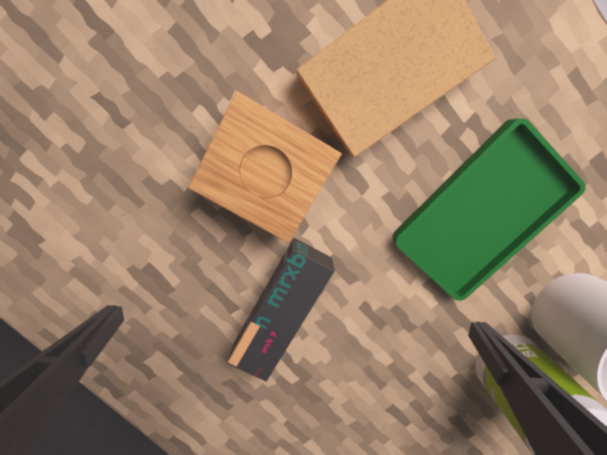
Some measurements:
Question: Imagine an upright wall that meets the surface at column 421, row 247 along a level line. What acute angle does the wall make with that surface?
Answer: 90°

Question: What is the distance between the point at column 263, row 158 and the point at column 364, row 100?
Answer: 0.082 m

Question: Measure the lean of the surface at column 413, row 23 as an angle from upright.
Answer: 90°

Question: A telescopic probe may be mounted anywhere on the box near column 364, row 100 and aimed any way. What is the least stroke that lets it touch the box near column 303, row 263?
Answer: 0.082 m

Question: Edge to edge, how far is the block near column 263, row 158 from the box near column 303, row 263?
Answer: 0.010 m

